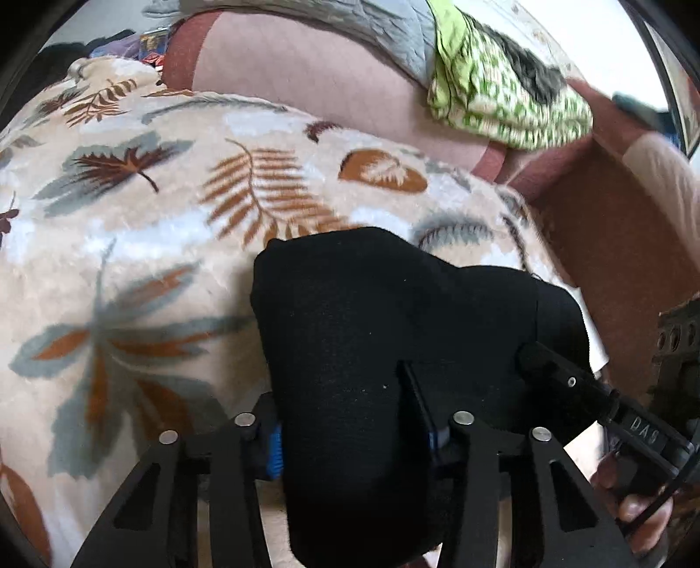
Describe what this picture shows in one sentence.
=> A black gripper holds a piece of black fabric over a cream blanket with a leaf print, with a pink and reddish-brown upholstered piece of furniture and more folded fabrics behind it.
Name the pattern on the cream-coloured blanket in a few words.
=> Brown and grey leaves
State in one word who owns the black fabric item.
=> Unknown
How far are the soft black pants located at (393, 332) and the fuzzy leaf blanket located at (131, 244) from each other? I need it in cm.
=> 17.7 centimeters
How far does the camera sit from the point located at (306, 74)? I need it in cm.
=> 34.3 centimeters
Give me the range from the camera to the fuzzy leaf blanket located at (131, 244). I need it in cm.
=> 13.3 centimeters
Any idea how far the point located at (306, 74) is from point (433, 141)? I need it in cm.
=> 28.7 centimeters
